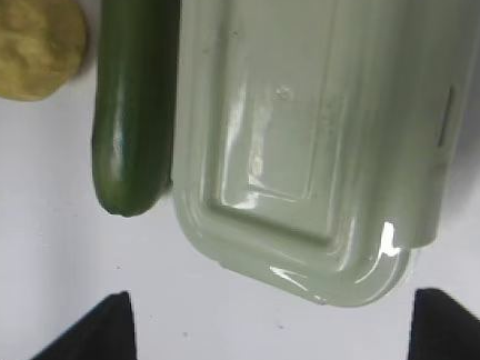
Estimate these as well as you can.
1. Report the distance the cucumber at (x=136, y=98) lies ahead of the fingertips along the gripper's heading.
15.3 centimeters
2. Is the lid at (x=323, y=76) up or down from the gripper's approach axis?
up
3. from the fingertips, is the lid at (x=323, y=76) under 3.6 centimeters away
no
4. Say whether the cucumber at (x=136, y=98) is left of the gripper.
yes
